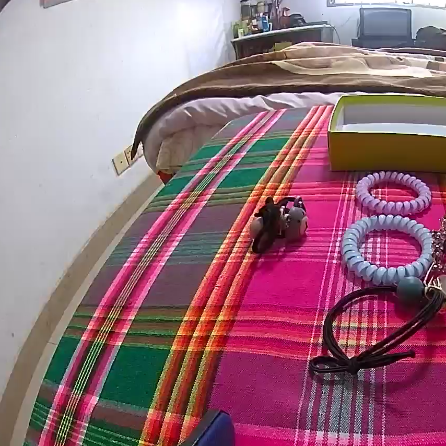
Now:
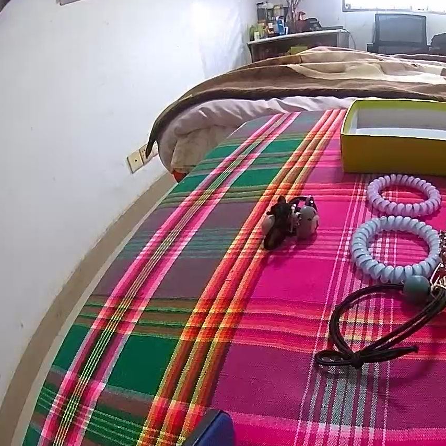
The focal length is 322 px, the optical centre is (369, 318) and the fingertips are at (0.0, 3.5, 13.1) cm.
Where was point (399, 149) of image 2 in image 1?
[387, 145]
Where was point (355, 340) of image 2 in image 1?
[349, 345]
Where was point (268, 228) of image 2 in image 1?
[256, 231]
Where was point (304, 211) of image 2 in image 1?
[292, 212]
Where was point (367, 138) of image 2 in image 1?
[355, 135]
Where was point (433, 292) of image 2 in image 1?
[427, 293]
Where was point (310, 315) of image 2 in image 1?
[303, 320]
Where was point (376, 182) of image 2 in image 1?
[365, 179]
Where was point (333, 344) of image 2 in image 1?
[327, 350]
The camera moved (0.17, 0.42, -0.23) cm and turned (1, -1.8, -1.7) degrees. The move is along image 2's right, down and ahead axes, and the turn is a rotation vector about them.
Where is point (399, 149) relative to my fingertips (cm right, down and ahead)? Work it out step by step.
Match in image 1: (387, 145)
Lens distortion: too large to triangulate
Depth by eye ≈ 22.5 cm
Right of the camera ≈ 2.3 cm
Down from the camera ≈ -13.2 cm
Offset = (right, down, depth) - fingertips = (2.3, -13.2, 22.5) - (0.0, 3.5, 13.1) = (2.3, -16.7, 9.4) cm
Between the fingers? no
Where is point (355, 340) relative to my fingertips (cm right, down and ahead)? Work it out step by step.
Match in image 1: (349, 345)
Lens distortion: small
With the camera's turn undone = (349, 345) rotated by (-1, 1.8, 1.7) degrees = (358, 350)
Shift in y = 350 - 340 = 10 px
Pixels from centre = 350 - 318 = 32 px
Depth = (focal length × move down - pixels from centre × move ahead) / shift = (322 × 0.42 - 32 × (-0.23)) / 10 = (135.24 - (-7.36)) / 10 = 142.6 / 10 = 14.3 cm
Right of the camera = (x - centre x) × depth / focal length = (355 - 369) × 14.3 / 322 = -0.6 cm
Down from the camera = (y - centre y) × depth / focal length = (340 - 318) × 14.3 / 322 = 1.0 cm
Offset = (right, down, depth) - fingertips = (-0.6, 1.0, 14.3) - (0.0, 3.5, 13.1) = (-0.6, -2.5, 1.2) cm
Between the fingers? no
